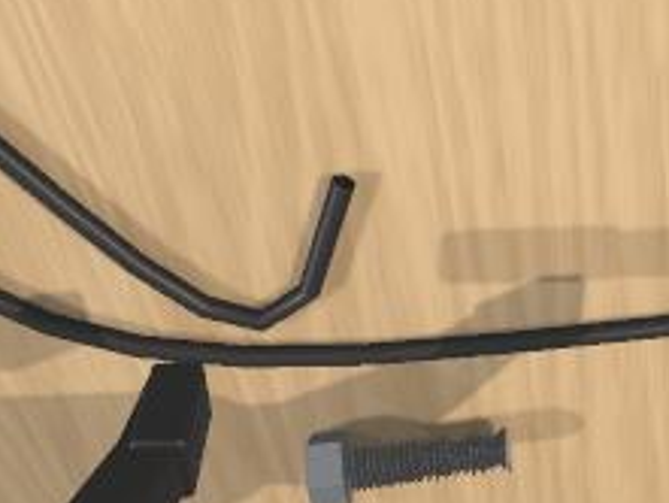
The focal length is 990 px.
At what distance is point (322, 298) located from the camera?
202mm

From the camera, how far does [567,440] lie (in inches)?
8.84

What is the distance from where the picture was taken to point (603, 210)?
0.19m

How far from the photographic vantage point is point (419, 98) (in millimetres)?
175

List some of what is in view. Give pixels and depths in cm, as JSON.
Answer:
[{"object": "bolt", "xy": [392, 465], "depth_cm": 21.5}]

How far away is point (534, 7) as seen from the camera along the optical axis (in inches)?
6.46

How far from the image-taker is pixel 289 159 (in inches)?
7.19

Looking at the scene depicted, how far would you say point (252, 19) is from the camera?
0.17 meters

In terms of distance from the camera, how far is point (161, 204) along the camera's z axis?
0.19 meters

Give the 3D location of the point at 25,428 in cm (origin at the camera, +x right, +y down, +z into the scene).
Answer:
(-6.6, 3.8, 22.4)
